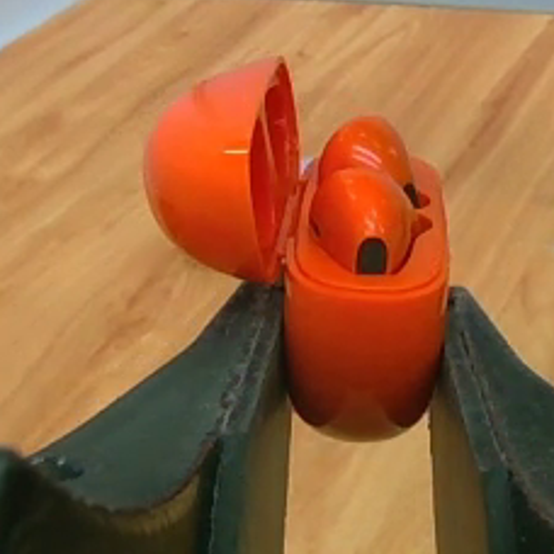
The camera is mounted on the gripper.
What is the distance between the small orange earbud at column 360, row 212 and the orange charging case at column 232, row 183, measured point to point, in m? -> 0.017 m
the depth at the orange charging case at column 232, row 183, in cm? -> 11.0 cm
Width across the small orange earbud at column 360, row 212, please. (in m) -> 0.013 m
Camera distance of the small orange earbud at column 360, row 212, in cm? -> 11.6 cm
